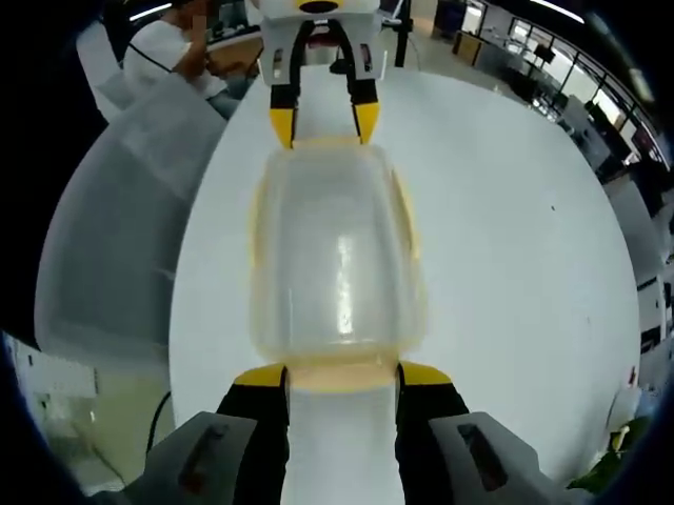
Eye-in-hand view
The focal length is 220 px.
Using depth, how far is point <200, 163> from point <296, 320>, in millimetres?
roughly 309 millimetres
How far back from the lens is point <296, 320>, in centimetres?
roughly 16.4 centimetres
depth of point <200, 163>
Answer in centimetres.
roughly 28.8 centimetres
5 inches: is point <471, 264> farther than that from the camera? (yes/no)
yes
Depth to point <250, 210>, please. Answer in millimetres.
roughly 243 millimetres
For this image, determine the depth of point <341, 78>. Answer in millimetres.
roughly 386 millimetres
